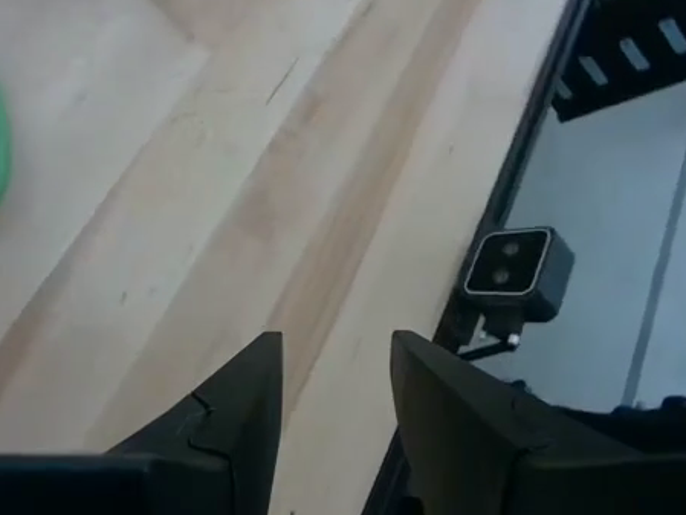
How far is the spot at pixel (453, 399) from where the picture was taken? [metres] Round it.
about 0.08 metres
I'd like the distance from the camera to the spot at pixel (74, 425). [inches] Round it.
about 7 inches
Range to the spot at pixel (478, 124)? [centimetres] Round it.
about 33 centimetres
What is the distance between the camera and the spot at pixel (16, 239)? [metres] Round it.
about 0.18 metres
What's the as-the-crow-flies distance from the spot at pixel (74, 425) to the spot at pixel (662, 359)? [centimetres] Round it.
about 246 centimetres
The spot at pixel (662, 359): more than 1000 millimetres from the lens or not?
yes
